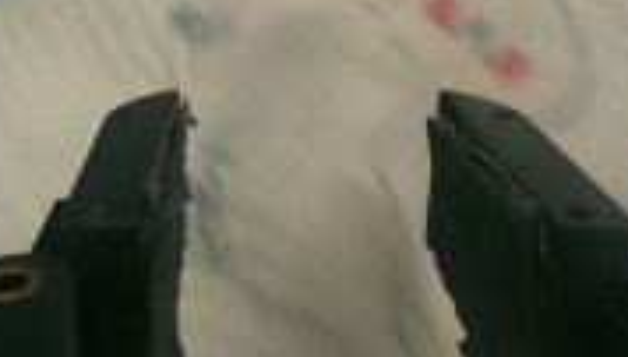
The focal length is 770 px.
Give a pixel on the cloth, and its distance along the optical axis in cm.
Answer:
[467, 19], 22.0 cm

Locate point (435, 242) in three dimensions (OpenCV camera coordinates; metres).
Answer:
(0.016, 0.008, 0.104)

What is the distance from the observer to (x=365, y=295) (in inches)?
7.13

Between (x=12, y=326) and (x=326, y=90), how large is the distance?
148mm

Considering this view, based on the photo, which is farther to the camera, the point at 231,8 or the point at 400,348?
the point at 231,8

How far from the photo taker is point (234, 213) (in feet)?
0.631

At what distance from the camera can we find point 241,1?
0.725ft

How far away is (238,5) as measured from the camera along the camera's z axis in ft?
0.725

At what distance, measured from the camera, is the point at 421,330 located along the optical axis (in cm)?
17.8

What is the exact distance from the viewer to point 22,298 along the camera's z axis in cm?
6.6

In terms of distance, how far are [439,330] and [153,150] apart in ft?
0.353

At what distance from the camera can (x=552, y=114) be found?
20.5cm

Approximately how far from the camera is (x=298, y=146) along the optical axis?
19.7 cm

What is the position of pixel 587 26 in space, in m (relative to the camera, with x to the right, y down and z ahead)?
(0.076, -0.043, 0.219)

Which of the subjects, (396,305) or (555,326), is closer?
(555,326)

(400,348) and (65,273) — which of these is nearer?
(65,273)
